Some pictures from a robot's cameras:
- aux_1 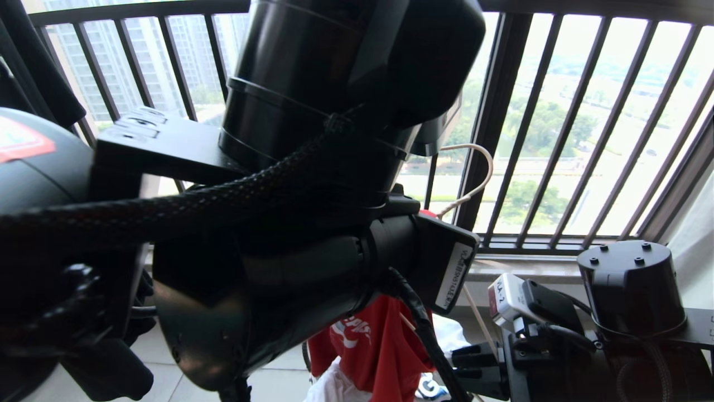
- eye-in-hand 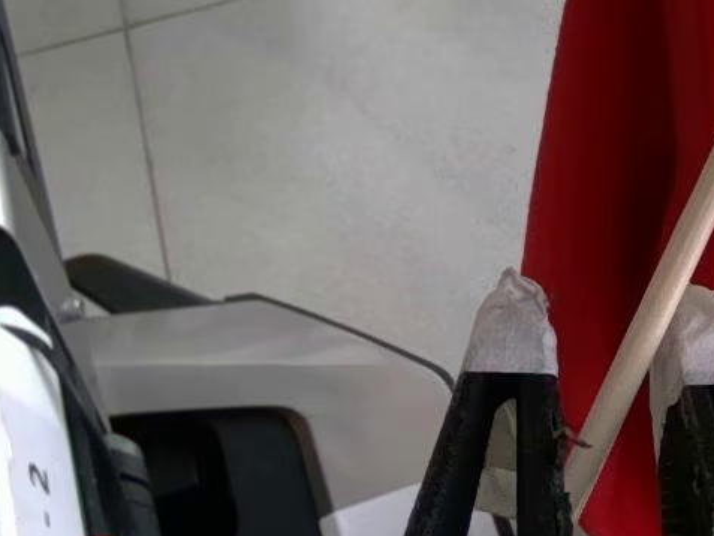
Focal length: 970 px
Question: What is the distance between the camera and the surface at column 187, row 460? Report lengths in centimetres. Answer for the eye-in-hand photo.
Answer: 62.8 cm

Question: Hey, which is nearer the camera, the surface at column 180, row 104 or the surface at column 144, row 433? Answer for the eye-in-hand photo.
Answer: The surface at column 144, row 433

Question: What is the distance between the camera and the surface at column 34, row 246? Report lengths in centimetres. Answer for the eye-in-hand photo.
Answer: 40.3 cm

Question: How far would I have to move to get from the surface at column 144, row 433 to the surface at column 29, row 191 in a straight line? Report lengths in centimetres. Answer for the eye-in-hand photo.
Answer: 25.4 cm

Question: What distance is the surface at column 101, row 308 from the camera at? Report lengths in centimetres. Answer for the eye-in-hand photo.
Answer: 70.6 cm

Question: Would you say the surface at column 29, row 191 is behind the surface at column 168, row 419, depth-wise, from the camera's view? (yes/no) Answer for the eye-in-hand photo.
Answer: No

